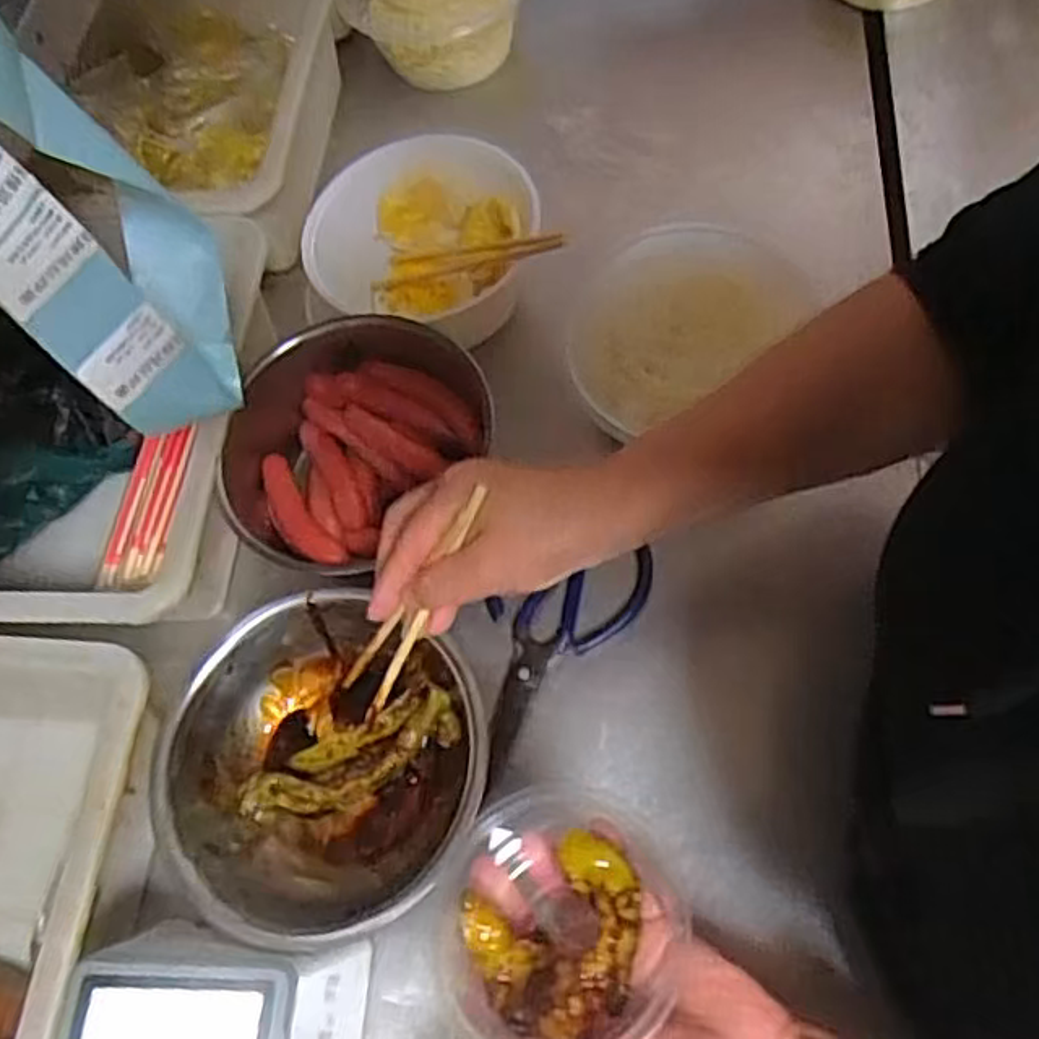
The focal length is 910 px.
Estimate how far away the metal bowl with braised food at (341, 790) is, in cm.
51.7
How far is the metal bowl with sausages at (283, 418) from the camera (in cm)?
60.3
